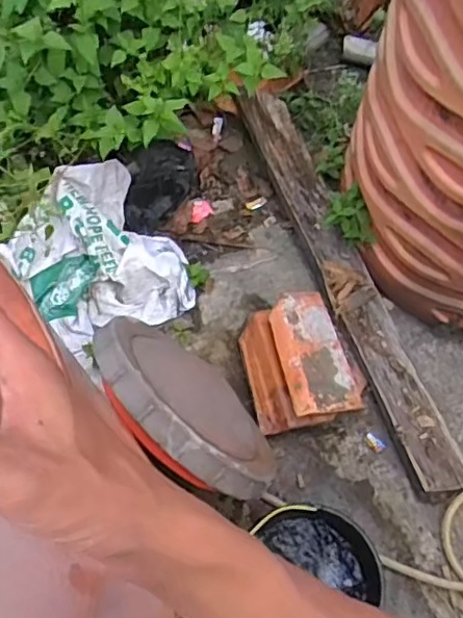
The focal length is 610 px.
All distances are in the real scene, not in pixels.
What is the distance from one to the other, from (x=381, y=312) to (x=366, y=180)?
0.33 m

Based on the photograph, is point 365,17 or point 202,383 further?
point 365,17

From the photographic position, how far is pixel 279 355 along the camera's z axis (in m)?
1.43

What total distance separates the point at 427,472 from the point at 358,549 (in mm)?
286

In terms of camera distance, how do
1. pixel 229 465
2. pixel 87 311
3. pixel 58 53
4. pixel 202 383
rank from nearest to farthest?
pixel 229 465
pixel 202 383
pixel 58 53
pixel 87 311

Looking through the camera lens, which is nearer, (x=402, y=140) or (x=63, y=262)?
(x=402, y=140)

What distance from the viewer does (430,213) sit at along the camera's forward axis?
4.099 feet

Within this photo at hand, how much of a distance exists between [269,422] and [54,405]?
3.960 feet

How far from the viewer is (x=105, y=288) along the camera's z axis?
154.0cm

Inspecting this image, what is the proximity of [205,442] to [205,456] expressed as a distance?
0.03 metres

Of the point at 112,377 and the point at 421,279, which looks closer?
the point at 112,377

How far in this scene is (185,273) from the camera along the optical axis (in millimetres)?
1548

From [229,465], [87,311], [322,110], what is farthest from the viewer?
[322,110]

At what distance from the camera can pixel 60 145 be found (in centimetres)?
141.4

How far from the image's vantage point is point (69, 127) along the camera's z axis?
4.621 feet

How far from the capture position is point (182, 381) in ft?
3.76

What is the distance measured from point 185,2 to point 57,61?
0.31 metres

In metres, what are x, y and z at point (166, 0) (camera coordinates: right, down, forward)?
(-0.136, -0.650, 1.279)

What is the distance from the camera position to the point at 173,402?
1.06 m

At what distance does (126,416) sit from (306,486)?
0.53m

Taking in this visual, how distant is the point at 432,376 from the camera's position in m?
1.51

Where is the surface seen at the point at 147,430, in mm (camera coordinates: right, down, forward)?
(-140, 202, 1012)

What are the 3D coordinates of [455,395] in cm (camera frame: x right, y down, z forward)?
(55.1, 21.4, 149.5)
